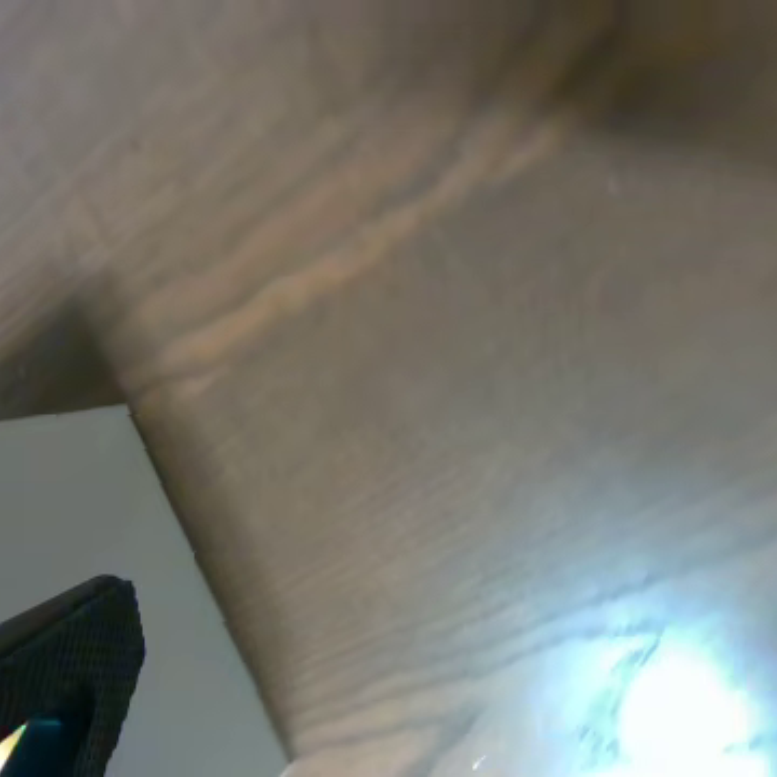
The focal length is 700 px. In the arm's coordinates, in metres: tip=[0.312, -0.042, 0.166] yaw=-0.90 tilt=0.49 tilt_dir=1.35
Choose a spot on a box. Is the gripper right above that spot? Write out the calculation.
Box: at (42, 488)
Spot straight below the gripper: (617, 453)
Offset right in the image ≈ -0.217 m
Offset up in the image ≈ -0.017 m
Image right, in the arm's axes = (cos(yaw), sin(yaw)) = (cos(-0.90), sin(-0.90)) = (0.622, -0.783)
Image up, in the arm's axes = (-sin(yaw), cos(yaw)) = (0.783, 0.622)
Move = offset right × image right + offset up × image up = -0.217 × (0.622, -0.783) + (-0.017) × (0.783, 0.622) = (-0.148, 0.159) m
New position = tip + move = (0.312, -0.042) + (-0.148, 0.159) = (0.164, 0.117) m
Distance to move = √((-0.148)² + 0.159²) = 0.217 m
Lined up (within 0.02 m)? 0.217 ≥ 0.02, so no
